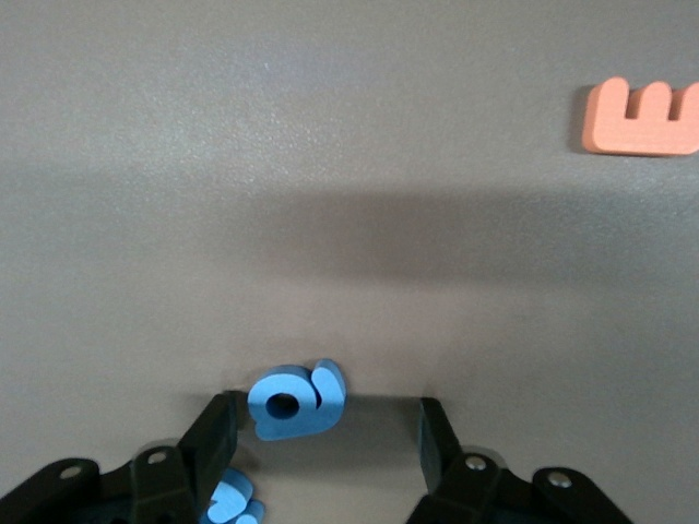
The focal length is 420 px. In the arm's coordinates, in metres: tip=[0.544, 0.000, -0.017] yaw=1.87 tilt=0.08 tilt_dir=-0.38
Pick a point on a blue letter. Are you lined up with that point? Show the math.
Blue letter: at (298, 397)
Spot straight below the gripper: (326, 426)
Offset right in the image: about -0.007 m
Offset up in the image: about 0.020 m
Image right, in the arm's axes = (cos(yaw), sin(yaw)) = (cos(1.87), sin(1.87)) = (-0.295, 0.956)
Image up, in the arm's axes = (-sin(yaw), cos(yaw)) = (-0.956, -0.295)
Move = offset right * image right + offset up * image up = -0.007 * (-0.295, 0.956) + 0.020 * (-0.956, -0.295) = (-0.017, -0.013) m
New position = tip + move = (0.544, 0.000) + (-0.017, -0.013) = (0.527, -0.013) m
Length of the move = sqrt((-0.017)^2 + (-0.013)^2) = 0.021 m
Lined up (within 0.02 m)? 0.021 >= 0.02, so no
